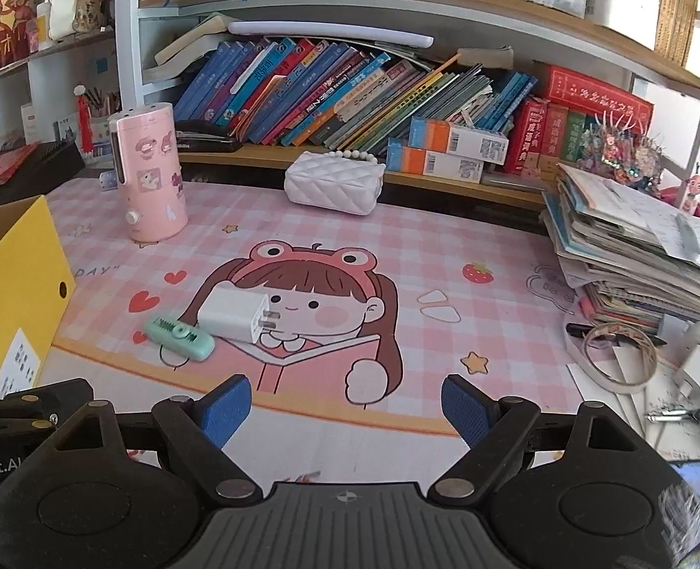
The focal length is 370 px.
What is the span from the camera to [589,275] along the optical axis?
0.34 m

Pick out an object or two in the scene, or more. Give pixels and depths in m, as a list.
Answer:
- desk mat [483, 239]: 0.469 m

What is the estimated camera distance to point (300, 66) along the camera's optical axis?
0.51 metres

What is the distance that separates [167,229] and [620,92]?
0.71 m

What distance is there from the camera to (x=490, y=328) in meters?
0.34

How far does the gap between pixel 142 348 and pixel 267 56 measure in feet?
1.57

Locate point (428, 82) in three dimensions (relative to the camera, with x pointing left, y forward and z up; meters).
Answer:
(-0.119, 0.492, 0.303)

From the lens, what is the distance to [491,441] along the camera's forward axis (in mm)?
71

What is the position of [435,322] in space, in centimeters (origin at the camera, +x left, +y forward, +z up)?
(-7.9, 33.8, -3.5)

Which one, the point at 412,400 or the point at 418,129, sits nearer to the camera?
the point at 412,400

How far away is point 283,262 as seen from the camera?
0.40 m

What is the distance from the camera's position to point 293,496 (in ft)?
0.17

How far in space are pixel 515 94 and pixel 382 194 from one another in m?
0.27

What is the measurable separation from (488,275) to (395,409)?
0.703 feet

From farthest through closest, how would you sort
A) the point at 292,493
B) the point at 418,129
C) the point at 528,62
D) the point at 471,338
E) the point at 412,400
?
1. the point at 528,62
2. the point at 418,129
3. the point at 471,338
4. the point at 412,400
5. the point at 292,493

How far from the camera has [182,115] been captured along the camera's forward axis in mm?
584

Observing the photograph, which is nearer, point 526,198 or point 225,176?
point 526,198

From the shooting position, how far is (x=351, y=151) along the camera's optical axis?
1.772 ft
